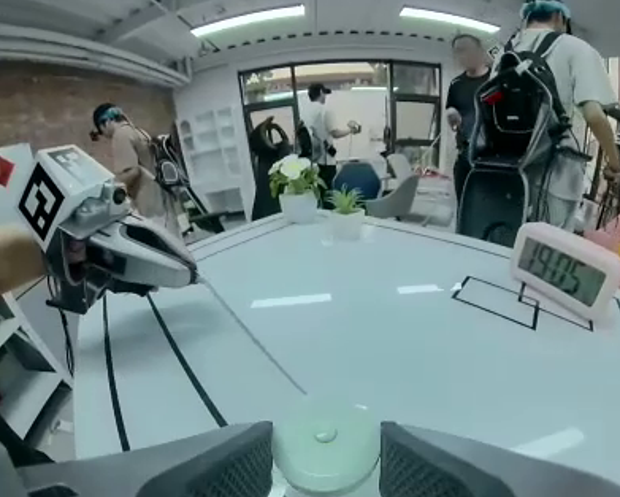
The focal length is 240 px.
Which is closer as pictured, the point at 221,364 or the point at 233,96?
the point at 221,364

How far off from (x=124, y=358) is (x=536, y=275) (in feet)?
1.643

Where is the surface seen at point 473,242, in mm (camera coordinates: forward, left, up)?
(387, -292, 24)

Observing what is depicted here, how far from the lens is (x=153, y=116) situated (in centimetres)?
331.0

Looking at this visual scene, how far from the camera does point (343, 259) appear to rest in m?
0.372

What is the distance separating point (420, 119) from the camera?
13.453 feet

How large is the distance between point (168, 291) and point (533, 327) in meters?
0.482

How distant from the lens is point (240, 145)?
13.166 feet

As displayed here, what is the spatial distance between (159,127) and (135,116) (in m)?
0.563

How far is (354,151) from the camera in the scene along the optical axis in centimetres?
421.0

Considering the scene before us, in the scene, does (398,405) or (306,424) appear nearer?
(306,424)

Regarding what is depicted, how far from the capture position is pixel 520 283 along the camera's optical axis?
25.4 centimetres

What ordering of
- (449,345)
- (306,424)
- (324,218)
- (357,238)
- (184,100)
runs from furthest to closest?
(184,100) → (324,218) → (357,238) → (449,345) → (306,424)

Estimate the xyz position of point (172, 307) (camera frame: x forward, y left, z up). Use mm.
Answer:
(299, 190, -73)

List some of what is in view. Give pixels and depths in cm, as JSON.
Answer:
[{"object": "thin tape", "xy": [249, 334], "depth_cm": 23.0}, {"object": "round pale green tape measure", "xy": [327, 453], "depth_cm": 8.2}]

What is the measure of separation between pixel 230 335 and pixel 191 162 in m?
4.508

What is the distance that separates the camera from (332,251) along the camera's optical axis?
0.405 metres

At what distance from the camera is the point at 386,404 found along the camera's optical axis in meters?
0.139
